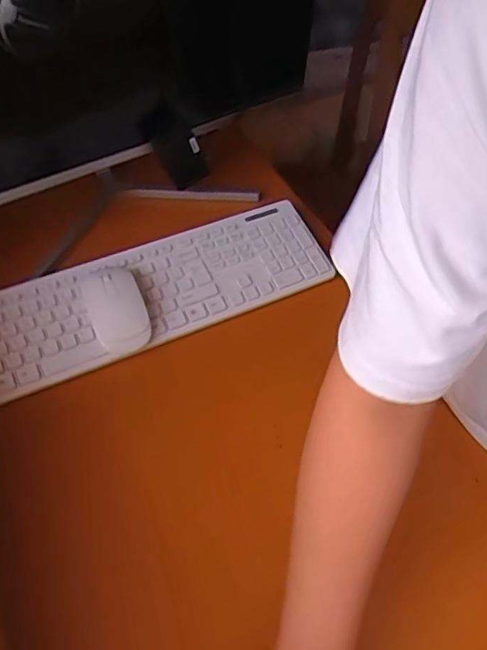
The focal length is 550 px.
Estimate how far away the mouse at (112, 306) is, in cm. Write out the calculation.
Opposite edges: (103, 268), (131, 353)
Actual size ~ 9.8 cm
Size in pixels = sqrt((131 - 103)**2 + (353 - 268)**2) = 89 px
Distance from the camera = focal length * actual size / size in pixels = 550 * 9.8 / 89 = 60.6 cm
